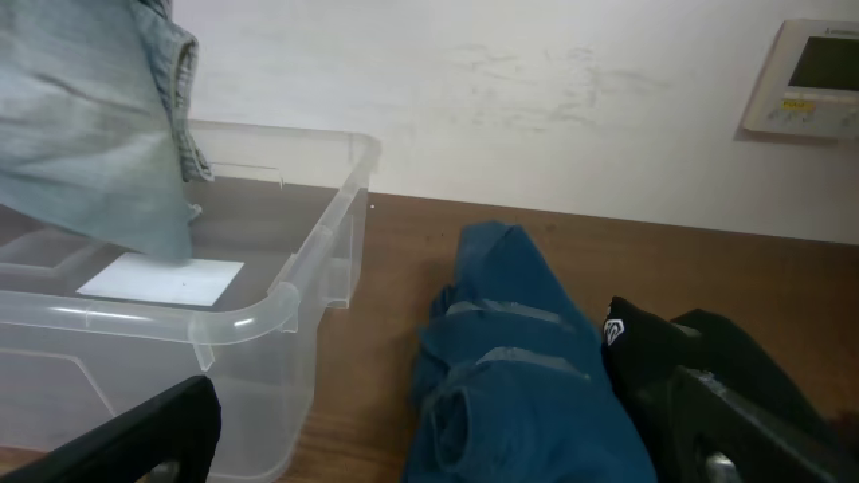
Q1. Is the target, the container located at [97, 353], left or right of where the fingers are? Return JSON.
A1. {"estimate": "left"}

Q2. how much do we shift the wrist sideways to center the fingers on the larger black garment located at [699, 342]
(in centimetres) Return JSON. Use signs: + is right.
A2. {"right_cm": 19.2}

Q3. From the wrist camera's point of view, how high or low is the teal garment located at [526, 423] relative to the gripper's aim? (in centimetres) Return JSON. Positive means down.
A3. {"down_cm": 8.8}

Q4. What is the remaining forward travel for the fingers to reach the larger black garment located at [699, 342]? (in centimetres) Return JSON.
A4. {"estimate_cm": 17.7}

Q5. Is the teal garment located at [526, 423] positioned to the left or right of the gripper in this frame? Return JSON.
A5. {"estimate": "right"}

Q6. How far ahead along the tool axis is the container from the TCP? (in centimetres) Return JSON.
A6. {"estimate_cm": 8.6}

